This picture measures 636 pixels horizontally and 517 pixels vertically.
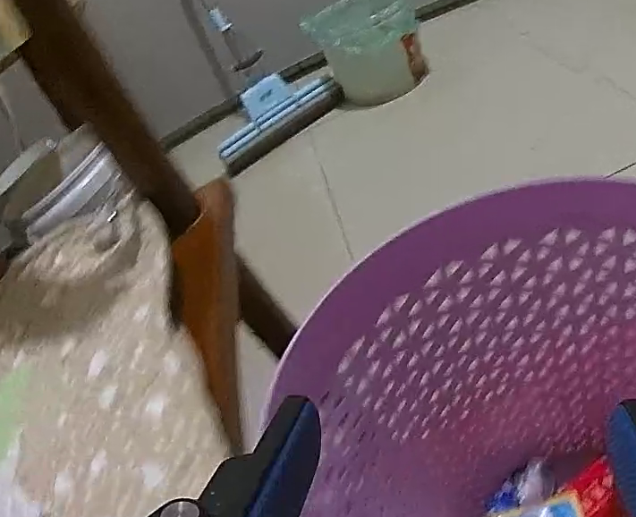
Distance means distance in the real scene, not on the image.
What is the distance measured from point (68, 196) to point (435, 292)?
77.6 centimetres

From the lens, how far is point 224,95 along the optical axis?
1.543 m

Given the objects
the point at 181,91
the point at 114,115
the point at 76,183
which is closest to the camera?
the point at 114,115

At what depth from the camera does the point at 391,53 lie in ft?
3.780

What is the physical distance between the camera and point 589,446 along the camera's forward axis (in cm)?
33.2

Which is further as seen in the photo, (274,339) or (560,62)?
(560,62)

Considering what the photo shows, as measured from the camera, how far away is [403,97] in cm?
121.2

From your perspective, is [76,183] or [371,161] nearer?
[76,183]

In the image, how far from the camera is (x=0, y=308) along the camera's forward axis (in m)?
0.346

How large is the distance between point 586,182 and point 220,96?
57.35 inches

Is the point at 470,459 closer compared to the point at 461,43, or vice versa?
the point at 470,459

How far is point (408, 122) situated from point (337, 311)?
3.168ft

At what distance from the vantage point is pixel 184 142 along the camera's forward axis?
1.578 meters

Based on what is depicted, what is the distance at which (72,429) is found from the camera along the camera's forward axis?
23.3 centimetres

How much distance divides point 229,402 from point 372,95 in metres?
1.105

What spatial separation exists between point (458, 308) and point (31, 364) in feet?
0.841

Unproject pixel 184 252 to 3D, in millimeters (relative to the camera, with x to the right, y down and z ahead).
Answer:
(-76, -3, 308)

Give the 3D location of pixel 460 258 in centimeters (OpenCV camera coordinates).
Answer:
(6.5, 0.0, 24.6)

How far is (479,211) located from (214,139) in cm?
136.3

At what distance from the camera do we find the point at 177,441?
7.44 inches

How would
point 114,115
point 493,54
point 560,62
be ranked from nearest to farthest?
1. point 114,115
2. point 560,62
3. point 493,54

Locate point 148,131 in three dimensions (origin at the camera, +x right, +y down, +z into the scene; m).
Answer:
(-0.099, -0.070, 0.297)

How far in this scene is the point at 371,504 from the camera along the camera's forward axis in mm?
242
